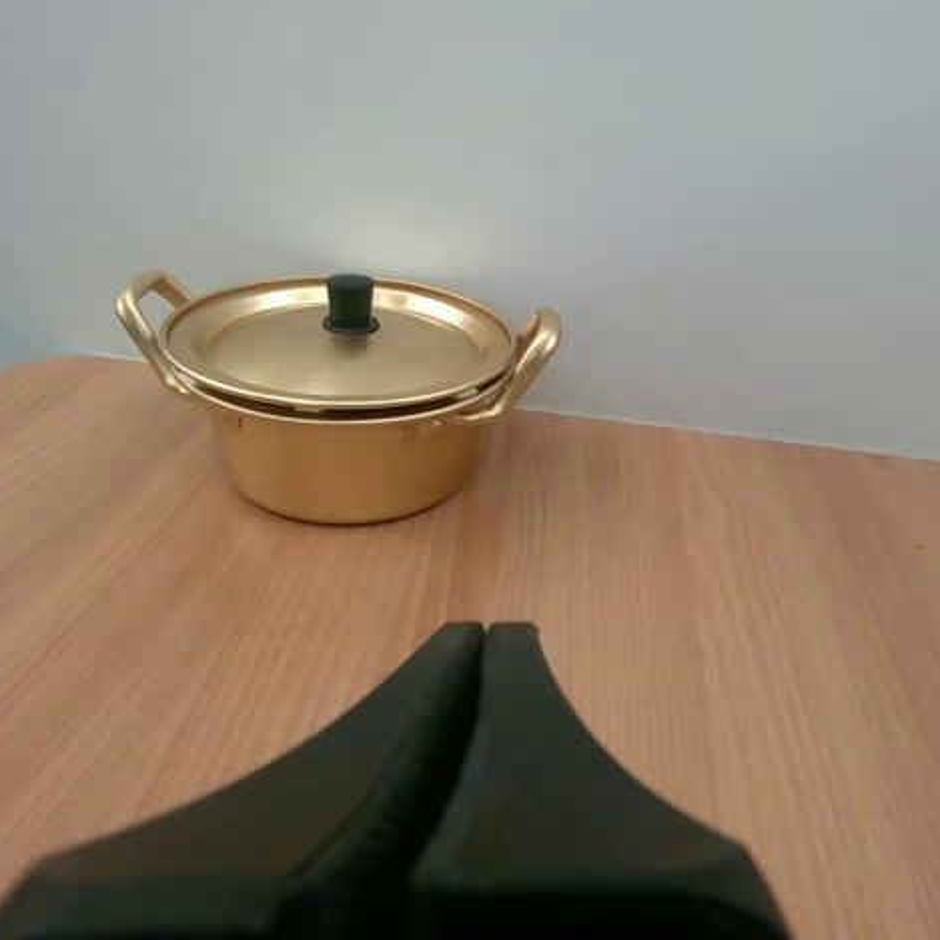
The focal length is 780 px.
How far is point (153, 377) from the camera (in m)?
0.48
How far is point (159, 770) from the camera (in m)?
0.25
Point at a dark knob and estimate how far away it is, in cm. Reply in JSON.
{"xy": [347, 289], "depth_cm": 37.4}
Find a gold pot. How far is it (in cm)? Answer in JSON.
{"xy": [351, 389], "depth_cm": 33.4}
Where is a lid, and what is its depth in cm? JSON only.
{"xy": [343, 339], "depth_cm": 37.7}
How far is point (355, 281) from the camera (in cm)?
37.9
